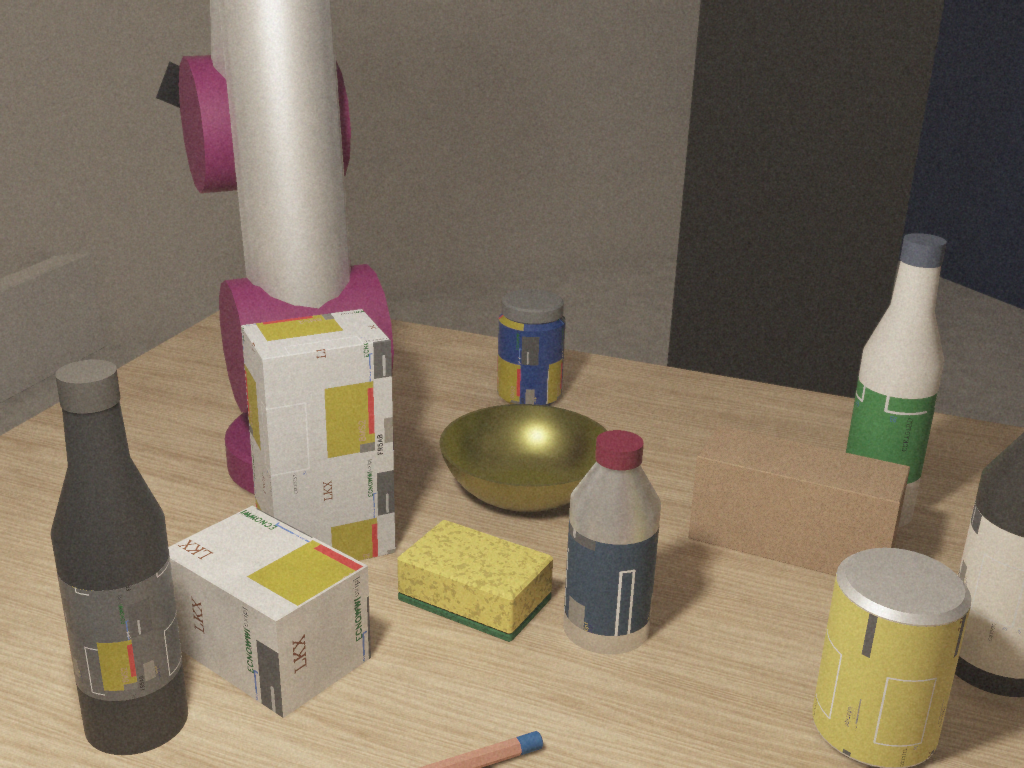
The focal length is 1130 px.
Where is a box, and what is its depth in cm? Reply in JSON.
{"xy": [323, 428], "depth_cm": 78.4}
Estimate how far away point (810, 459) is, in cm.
85.1
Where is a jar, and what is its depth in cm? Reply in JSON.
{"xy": [531, 347], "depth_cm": 105.0}
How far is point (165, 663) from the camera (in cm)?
64.7
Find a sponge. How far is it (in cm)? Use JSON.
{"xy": [475, 579], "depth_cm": 76.1}
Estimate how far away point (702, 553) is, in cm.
86.3
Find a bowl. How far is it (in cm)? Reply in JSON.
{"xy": [521, 454], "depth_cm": 97.8}
